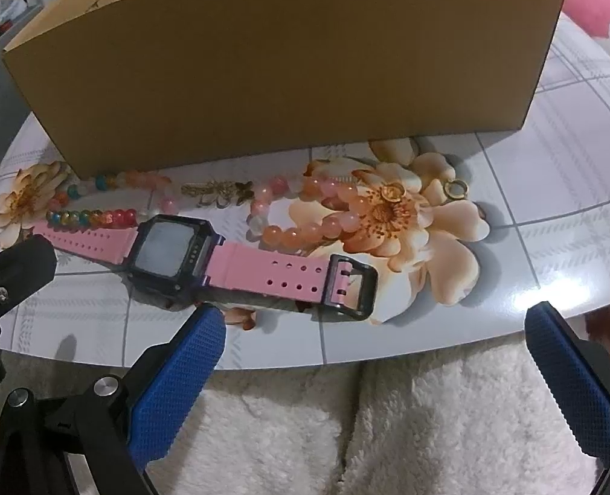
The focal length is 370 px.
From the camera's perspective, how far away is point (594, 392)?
0.061 metres

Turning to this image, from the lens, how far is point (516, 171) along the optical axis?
180 millimetres

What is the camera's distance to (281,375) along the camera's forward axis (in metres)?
0.152

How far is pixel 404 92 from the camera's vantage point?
17.5 cm

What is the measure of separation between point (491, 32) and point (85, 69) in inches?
8.12

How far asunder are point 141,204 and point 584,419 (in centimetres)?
23.3

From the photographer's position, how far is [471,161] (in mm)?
190

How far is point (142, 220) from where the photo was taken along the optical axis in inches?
7.94

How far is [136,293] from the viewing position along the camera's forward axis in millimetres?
183

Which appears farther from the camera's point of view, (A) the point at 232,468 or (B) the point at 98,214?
(B) the point at 98,214

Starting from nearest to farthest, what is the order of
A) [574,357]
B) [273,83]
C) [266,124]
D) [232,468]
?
[574,357] → [232,468] → [273,83] → [266,124]

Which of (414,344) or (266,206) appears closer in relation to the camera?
(414,344)

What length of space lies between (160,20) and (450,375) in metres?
0.201

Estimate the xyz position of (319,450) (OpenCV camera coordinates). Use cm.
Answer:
(0.2, 9.0, 14.7)

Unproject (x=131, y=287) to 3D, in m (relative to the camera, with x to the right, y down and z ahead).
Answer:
(-0.095, 0.023, 0.186)

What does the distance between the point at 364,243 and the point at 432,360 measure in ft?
0.207

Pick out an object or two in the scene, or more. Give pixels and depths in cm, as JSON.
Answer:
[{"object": "cardboard box", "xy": [294, 49], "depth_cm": 15.3}, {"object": "table", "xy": [578, 182], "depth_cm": 16.4}, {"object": "pink watch", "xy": [198, 258], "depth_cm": 17.0}, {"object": "gold charm", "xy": [217, 190], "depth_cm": 20.9}]

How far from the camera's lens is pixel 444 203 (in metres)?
0.179
